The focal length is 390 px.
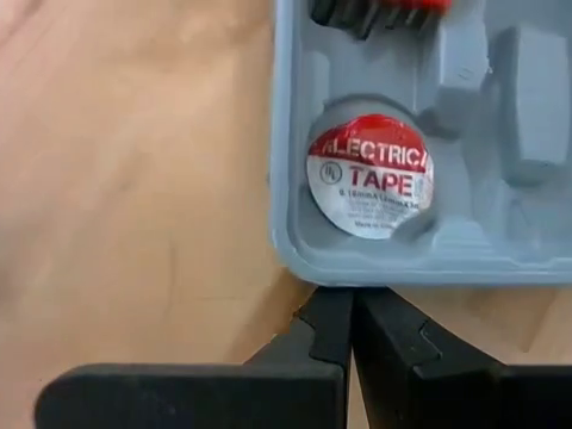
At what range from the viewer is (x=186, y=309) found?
10.0 cm

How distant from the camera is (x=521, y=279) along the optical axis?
9.2cm

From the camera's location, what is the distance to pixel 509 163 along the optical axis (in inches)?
4.18

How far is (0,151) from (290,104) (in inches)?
2.70

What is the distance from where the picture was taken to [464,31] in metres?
0.10

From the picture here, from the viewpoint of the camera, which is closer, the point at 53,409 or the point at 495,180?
the point at 53,409

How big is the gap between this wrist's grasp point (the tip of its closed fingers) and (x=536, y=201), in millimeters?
61

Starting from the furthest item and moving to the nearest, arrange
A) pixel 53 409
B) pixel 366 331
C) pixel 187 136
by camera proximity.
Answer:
pixel 187 136 > pixel 366 331 > pixel 53 409

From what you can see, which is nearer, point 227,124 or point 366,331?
point 366,331

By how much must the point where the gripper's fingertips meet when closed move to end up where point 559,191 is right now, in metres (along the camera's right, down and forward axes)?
(0.064, -0.027, 0.001)

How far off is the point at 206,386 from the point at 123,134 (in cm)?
8.1

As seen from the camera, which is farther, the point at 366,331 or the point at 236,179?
the point at 236,179

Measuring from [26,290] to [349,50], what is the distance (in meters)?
0.10

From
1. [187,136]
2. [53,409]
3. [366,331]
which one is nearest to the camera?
[53,409]

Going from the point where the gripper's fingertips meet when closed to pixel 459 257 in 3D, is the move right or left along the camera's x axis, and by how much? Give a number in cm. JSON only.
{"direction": "right", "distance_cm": 2.7}

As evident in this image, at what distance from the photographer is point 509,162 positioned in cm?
10.6

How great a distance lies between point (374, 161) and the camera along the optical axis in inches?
3.86

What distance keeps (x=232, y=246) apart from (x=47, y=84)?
0.06 m

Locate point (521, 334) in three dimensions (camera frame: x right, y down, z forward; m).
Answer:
(0.078, 0.040, 0.122)

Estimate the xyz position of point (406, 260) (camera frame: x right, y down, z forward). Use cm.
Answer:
(3.0, 1.1, 9.3)

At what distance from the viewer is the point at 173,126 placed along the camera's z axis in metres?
0.10

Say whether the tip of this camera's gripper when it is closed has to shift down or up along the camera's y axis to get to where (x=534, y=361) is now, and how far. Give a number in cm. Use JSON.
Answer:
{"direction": "down", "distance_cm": 2.9}

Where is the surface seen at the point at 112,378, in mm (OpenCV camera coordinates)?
(-16, 15, 36)

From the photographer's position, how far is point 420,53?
0.10m

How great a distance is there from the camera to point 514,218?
0.11 metres

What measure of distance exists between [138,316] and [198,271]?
0.02 metres

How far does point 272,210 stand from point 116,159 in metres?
0.04
